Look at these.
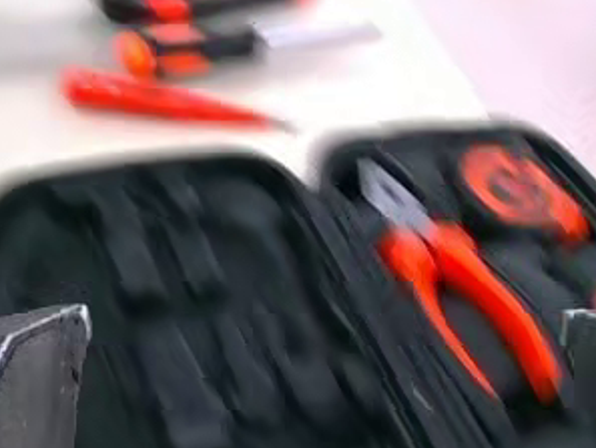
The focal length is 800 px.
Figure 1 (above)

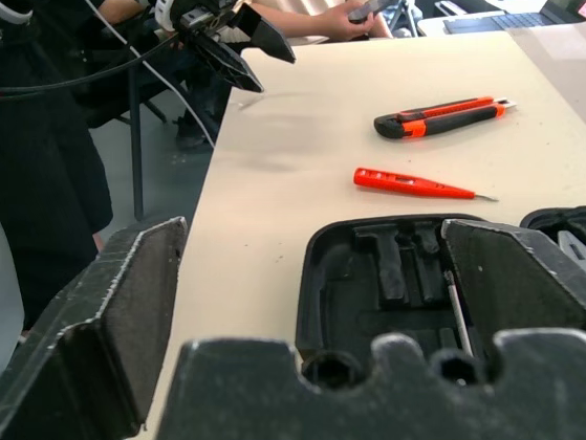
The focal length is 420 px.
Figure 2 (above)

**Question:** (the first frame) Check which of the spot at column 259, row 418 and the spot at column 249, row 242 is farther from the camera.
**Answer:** The spot at column 249, row 242.

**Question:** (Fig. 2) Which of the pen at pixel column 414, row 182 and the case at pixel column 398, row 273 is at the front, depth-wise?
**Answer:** The case.

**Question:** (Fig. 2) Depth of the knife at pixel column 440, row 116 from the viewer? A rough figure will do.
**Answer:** 17 inches.

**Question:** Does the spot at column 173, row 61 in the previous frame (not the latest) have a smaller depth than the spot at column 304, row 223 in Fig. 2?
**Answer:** No.

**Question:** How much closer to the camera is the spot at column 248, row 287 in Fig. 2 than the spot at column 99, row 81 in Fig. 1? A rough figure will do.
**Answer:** 4 inches.

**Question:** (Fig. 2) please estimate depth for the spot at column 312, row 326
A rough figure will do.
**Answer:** 10 inches.

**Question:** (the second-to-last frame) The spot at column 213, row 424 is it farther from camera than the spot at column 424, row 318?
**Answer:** No.

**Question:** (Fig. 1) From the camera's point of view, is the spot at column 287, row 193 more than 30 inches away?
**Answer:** No.

